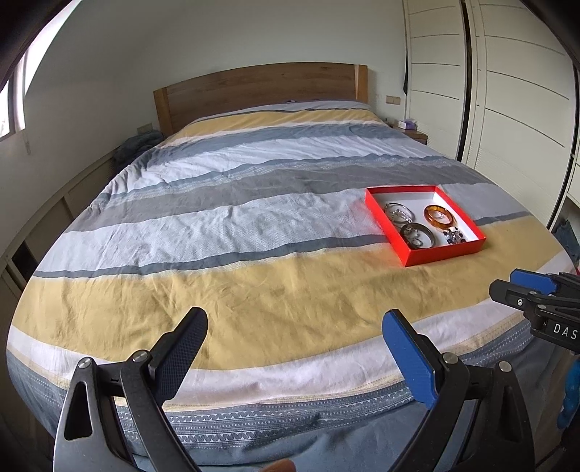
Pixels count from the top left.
Measured from the camera, the point at <340, 277> is 31.9 centimetres away.
Looking at the point at <280, 269> and the point at <285, 162>, the camera sits closer to the point at <280, 269>.
The depth at the point at <459, 172> is 64.0 centimetres.
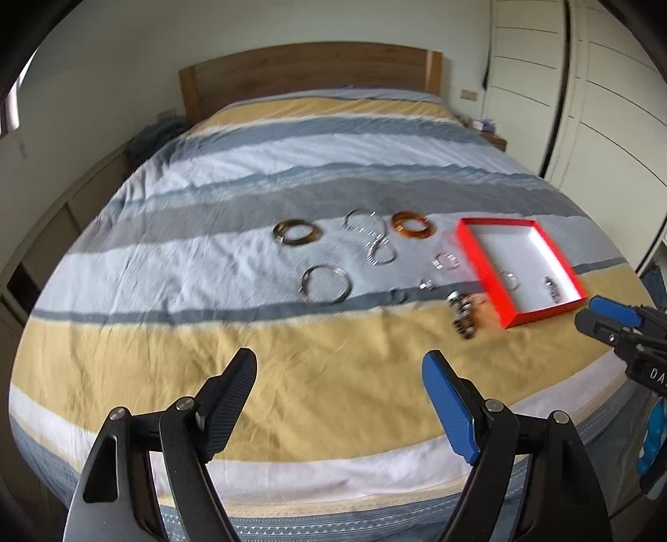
Measured from the camera, the point at <326, 164> is 63.9 centimetres away.
Looking at the point at <255, 215> and the point at <440, 255>, the camera sits closer to the point at <440, 255>.
The depth at the point at <272, 91> is 134.3 centimetres.
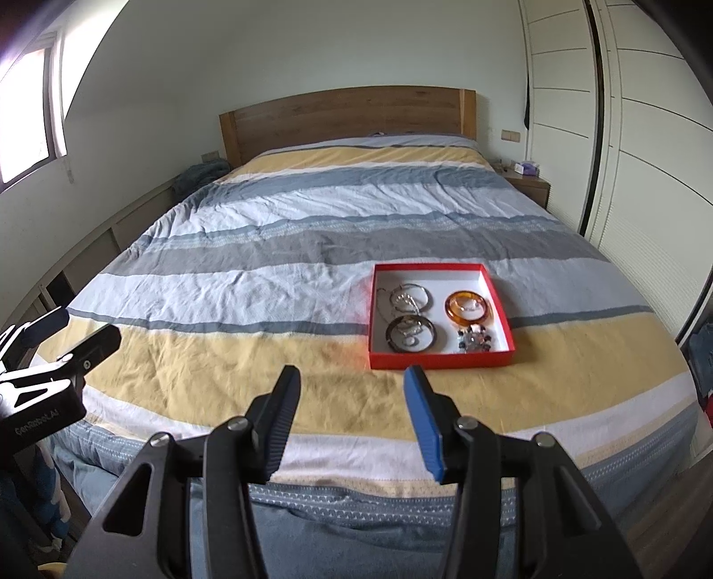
Measured from the camera, the point at <247, 129> is 164.6 centimetres away.
Looking at the point at <196, 169> and the point at <521, 340>, the camera sits closer to the point at <521, 340>.
The depth at the point at <388, 284> is 50.3 centimetres.
